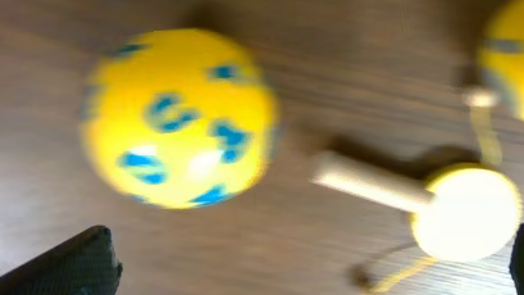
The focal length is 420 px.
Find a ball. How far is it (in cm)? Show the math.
Position in the image: (180, 119)
Opposite edges: (82, 118), (276, 118)
Apparent size = 276 − 82 = 194 px
Real size ≈ 6.3 cm
Distance = focal length × real size ÷ apparent size = 420 × 6.3 ÷ 194 = 13.6 cm
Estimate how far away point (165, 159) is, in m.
0.125
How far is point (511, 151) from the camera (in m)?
0.207
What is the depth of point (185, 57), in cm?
13.2
